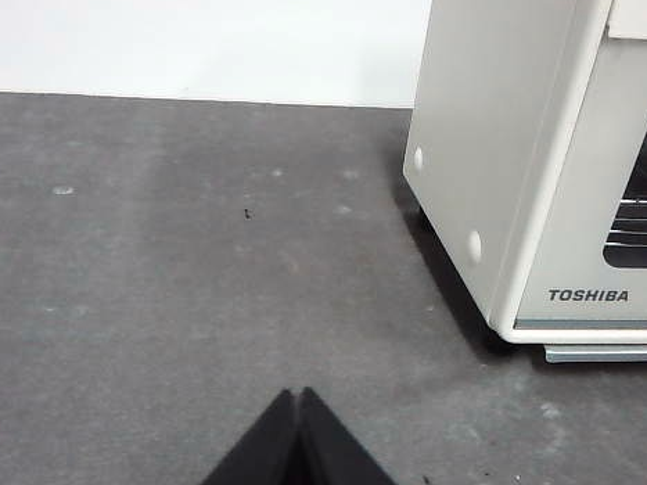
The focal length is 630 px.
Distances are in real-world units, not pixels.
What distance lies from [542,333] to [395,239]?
0.161 metres

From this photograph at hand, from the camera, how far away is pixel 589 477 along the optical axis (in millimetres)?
285

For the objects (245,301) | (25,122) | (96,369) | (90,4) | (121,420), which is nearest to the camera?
(121,420)

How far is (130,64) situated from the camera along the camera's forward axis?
0.685m

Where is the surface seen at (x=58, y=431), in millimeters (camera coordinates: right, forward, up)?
(-118, 277, -85)

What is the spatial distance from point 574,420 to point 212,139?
1.382 ft

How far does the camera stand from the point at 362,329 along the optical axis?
0.365m

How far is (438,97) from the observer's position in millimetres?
412

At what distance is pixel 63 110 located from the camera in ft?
2.134

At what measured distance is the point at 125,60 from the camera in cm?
68.2

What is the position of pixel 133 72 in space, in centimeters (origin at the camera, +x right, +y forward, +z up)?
(-20.9, 69.0, 18.7)

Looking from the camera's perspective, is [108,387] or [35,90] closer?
[108,387]

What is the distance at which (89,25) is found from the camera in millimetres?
661

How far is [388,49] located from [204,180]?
0.298 meters

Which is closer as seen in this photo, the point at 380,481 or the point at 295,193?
the point at 380,481

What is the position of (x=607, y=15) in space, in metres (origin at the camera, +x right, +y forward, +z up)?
(0.106, 0.244, 0.085)

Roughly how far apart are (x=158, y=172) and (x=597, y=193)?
362mm

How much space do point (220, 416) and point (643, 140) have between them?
0.732 ft

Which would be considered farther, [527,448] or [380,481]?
[527,448]

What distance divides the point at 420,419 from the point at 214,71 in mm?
509

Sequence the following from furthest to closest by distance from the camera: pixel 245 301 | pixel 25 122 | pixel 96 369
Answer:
pixel 25 122, pixel 245 301, pixel 96 369

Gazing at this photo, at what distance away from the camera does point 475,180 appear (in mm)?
349

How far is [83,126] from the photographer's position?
61.0cm
